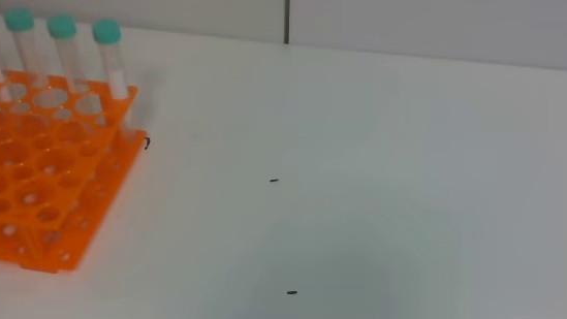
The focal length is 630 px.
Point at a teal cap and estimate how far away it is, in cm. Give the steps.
Pixel: (106, 33)
Edge pixels: (92, 31), (120, 31)
Size in the image = 120 - 92 = 28 px
Physical size ~ 2.0 cm
Depth = focal length * physical size / size in the image = 630 * 2.0 / 28 = 45.0 cm
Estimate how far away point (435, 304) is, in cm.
46.7
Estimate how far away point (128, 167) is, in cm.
54.4
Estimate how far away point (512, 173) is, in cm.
56.2
